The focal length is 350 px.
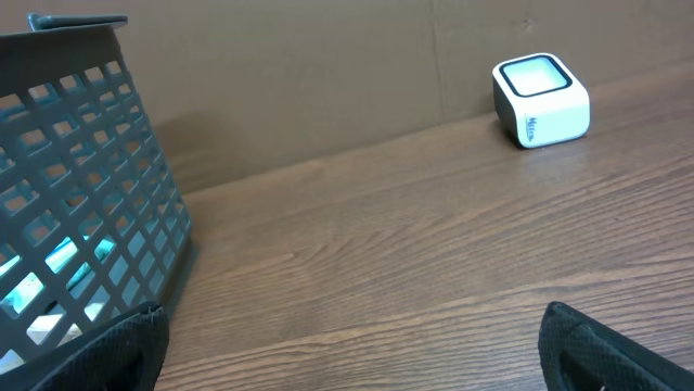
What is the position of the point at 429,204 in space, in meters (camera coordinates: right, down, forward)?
(0.097, 0.009, 0.421)

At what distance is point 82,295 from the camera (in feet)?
0.799

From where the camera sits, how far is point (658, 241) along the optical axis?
28.9cm

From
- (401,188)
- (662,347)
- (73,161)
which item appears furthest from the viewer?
(401,188)

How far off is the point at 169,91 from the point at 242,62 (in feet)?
0.446

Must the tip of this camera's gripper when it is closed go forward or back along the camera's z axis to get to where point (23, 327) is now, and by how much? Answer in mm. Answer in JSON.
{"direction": "forward", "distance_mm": 104}

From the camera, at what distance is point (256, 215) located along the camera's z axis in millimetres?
514

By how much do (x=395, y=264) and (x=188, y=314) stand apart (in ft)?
0.733

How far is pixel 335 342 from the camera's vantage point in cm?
29.1

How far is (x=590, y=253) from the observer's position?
0.298 m

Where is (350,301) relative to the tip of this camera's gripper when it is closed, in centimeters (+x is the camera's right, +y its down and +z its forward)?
(0.3, 6.2, 22.9)

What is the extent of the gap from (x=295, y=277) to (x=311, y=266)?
21mm

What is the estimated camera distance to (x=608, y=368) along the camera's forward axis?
6.4cm

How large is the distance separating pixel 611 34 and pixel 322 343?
63.3cm

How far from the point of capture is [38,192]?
0.738 feet

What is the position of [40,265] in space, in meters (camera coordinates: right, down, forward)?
(-0.189, 0.042, 0.214)

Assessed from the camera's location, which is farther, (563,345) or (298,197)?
(298,197)

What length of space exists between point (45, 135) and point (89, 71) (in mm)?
120

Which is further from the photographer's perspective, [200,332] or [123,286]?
[200,332]

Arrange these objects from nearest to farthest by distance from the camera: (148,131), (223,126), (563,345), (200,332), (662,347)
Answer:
(563,345)
(662,347)
(200,332)
(148,131)
(223,126)

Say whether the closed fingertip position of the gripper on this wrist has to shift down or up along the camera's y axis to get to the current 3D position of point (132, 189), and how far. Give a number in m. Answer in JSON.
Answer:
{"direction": "up", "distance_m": 0.041}

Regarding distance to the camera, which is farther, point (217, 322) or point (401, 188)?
point (401, 188)

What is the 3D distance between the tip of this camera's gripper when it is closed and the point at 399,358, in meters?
0.194

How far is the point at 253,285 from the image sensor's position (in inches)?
15.00

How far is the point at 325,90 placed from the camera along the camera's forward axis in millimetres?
586

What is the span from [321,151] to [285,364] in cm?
41.3

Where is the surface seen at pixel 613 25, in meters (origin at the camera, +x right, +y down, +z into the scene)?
(0.414, -0.267, 0.545)
